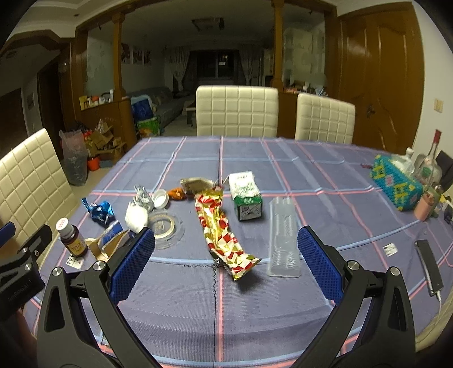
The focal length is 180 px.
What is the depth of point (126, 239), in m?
0.253
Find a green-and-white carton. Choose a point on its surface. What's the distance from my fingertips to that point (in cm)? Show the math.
Where the fingertips would meet: at (227, 229), depth ~ 12.9 cm
Green-and-white carton: at (246, 194), depth ~ 32.5 cm
Forward = object depth - fingertip depth = 32.5 - 12.9 = 19.6 cm
Right of the fingertips ~ 3.6 cm
Down from the fingertips ~ -1.1 cm
Distance = sqrt(forward**2 + right**2 + down**2) = sqrt(19.6**2 + 3.6**2 + (-1.1)**2) = 20.0 cm
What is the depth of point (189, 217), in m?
0.323
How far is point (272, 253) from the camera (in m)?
0.248
